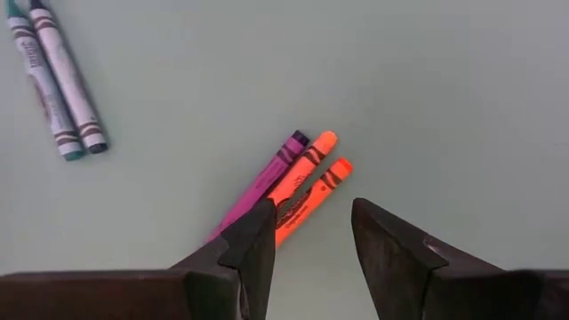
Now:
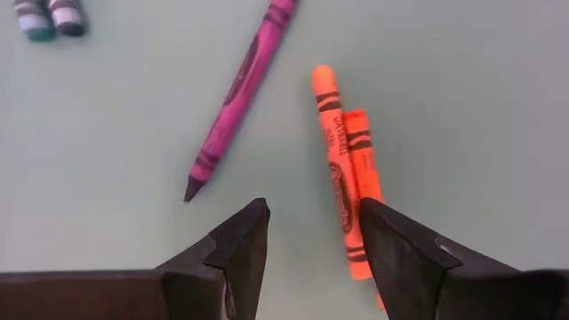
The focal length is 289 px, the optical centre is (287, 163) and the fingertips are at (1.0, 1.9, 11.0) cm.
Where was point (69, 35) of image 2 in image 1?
[97, 152]
